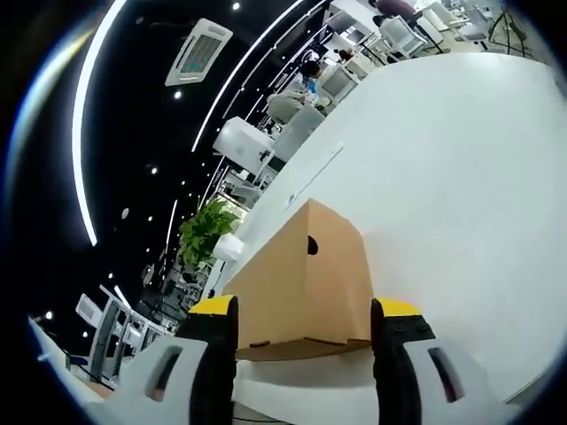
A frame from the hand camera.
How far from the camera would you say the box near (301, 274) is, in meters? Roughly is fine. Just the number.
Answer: 0.14
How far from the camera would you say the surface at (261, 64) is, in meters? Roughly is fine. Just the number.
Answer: 4.16
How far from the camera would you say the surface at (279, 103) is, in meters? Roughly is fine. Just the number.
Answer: 2.36
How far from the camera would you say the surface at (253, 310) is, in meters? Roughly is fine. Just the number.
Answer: 0.18
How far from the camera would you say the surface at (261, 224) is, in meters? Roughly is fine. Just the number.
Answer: 0.83
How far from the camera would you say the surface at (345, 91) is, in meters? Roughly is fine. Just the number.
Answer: 1.90
